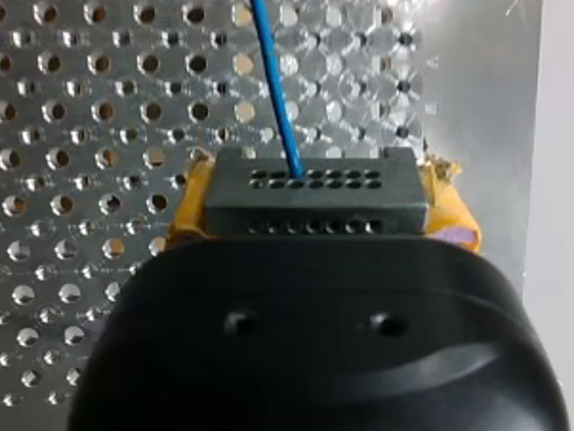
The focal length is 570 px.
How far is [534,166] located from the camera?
27.5cm

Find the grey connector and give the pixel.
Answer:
(313,193)

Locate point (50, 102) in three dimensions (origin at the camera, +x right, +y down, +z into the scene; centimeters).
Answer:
(-9.9, -4.8, 24.4)

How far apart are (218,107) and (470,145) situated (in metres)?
0.115

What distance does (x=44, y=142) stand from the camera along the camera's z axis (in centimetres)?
24.6

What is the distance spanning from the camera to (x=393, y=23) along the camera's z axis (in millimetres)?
250

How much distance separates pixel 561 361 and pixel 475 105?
5.82 inches

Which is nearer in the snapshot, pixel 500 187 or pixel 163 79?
pixel 163 79

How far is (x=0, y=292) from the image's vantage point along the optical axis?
0.838 ft

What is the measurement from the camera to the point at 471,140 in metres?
0.261

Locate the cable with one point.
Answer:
(275,88)

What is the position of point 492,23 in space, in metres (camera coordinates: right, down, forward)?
(0.091, -0.085, 0.253)

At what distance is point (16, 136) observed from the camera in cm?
24.5

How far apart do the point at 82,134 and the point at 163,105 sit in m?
0.036

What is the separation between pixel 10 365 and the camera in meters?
0.261

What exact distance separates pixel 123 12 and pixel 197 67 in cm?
3.7

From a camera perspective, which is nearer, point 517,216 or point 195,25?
point 195,25

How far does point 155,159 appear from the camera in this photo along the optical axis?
0.826 feet

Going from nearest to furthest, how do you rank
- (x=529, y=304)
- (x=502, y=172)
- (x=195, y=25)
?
(x=195, y=25) → (x=502, y=172) → (x=529, y=304)
